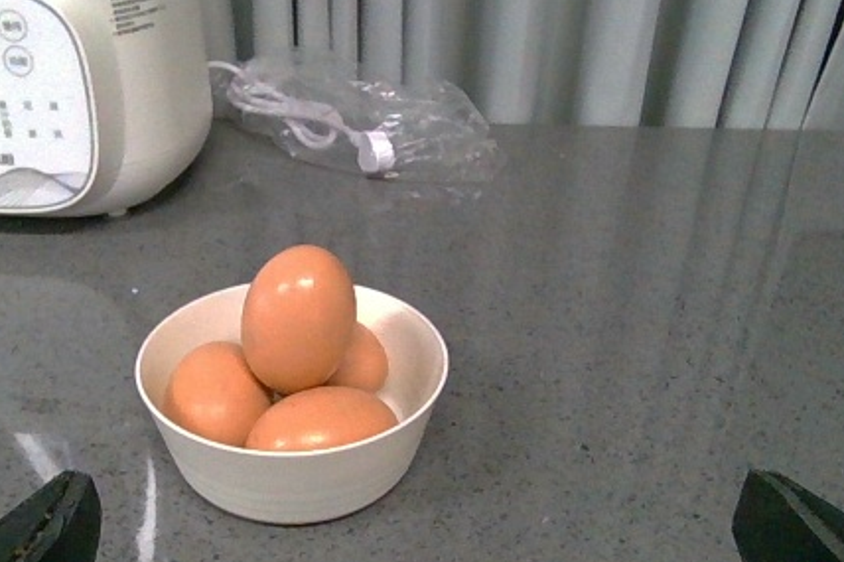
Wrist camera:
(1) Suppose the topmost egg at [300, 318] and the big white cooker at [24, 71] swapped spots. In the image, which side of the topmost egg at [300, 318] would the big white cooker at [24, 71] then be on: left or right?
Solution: right
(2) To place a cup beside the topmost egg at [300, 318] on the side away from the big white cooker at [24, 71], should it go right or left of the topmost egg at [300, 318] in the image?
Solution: right
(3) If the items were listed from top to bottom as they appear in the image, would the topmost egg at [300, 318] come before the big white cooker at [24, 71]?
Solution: no
